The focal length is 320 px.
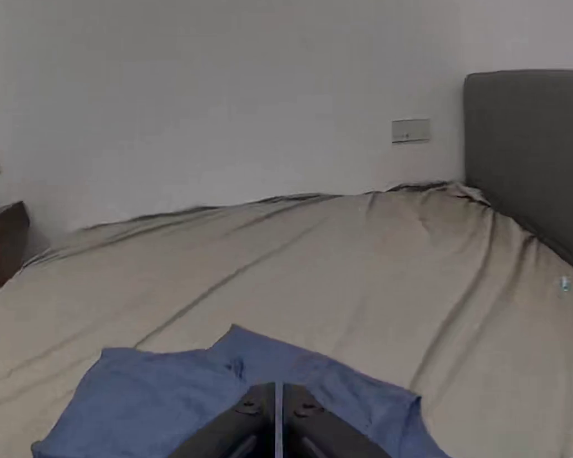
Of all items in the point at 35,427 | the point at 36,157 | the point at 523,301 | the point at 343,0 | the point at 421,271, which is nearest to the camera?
the point at 35,427

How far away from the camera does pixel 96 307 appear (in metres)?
0.729

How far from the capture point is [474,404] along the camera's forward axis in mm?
359

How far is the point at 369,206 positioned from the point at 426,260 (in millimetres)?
436

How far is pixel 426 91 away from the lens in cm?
116.5

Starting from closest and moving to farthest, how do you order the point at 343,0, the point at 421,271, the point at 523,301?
the point at 523,301 → the point at 421,271 → the point at 343,0

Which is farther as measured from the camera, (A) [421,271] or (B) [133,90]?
(B) [133,90]

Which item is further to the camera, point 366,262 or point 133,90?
point 133,90

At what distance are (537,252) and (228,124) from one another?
117.5 centimetres

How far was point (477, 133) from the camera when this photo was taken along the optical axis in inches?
42.67

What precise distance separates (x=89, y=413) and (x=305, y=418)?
0.542 meters

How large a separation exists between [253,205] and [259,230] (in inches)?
11.32

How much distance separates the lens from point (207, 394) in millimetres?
448

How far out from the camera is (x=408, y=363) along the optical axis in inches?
18.12

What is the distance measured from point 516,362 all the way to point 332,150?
1.044 metres

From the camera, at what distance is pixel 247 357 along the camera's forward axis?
20.51 inches

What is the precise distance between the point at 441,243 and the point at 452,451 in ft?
2.005

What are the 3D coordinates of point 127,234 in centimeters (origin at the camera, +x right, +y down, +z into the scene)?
(-66.4, 1.3, 122.1)

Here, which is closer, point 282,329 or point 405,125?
point 282,329

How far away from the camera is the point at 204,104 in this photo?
121.0 centimetres

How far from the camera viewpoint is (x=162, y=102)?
1.201 m

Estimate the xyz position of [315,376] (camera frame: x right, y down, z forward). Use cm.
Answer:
(4.6, 23.0, 45.8)

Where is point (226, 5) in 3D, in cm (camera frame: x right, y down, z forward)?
(-23.0, -89.4, 105.1)
